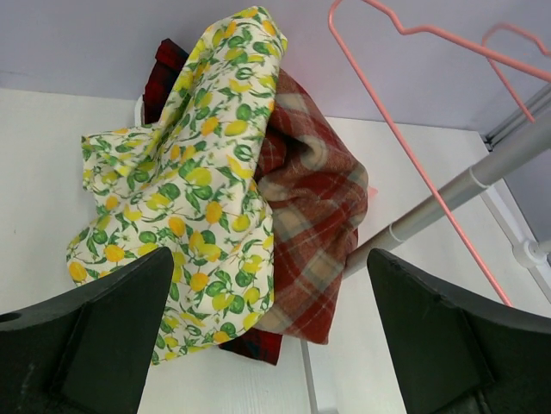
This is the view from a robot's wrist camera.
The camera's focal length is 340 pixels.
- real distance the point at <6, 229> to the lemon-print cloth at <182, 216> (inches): 12.9
